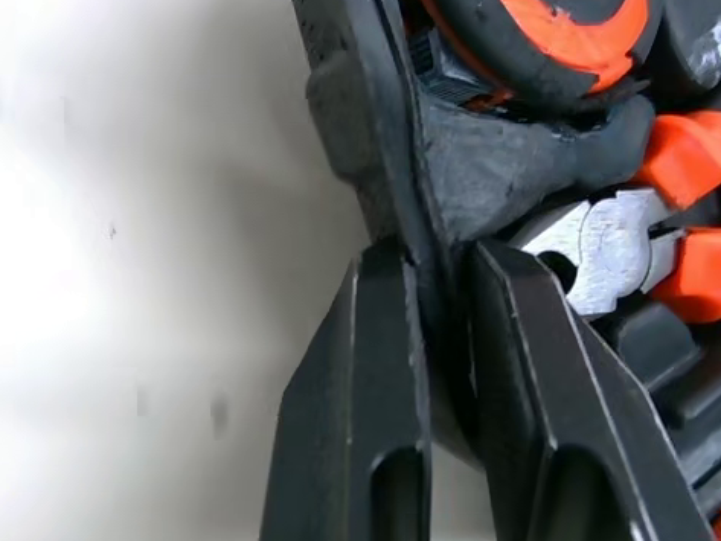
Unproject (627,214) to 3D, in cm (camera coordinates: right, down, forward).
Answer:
(5.1, -1.1, 11.0)

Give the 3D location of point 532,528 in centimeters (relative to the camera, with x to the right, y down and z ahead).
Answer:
(1.8, 2.8, 6.4)

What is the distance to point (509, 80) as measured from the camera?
0.295 feet

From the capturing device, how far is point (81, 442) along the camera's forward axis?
0.096 meters

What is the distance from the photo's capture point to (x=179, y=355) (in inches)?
4.04

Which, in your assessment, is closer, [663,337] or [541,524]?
[541,524]

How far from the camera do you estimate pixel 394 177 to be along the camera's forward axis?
0.081m

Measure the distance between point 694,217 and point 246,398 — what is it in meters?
0.099

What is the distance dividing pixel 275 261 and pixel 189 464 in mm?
37

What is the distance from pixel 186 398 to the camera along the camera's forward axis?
0.101 m

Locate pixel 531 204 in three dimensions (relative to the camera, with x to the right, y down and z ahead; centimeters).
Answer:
(2.9, -1.1, 10.0)

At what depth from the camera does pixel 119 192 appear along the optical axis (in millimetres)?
109

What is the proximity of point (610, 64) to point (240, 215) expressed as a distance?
0.071 meters

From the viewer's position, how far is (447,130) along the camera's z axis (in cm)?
9.0

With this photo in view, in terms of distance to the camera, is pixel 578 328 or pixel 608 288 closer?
pixel 578 328

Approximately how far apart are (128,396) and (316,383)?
0.153ft

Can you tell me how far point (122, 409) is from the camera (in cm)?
9.8

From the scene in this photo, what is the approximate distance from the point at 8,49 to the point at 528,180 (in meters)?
0.098

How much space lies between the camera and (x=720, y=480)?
10.0cm

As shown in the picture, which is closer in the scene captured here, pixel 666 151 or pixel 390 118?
pixel 390 118

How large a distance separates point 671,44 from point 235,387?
104 millimetres
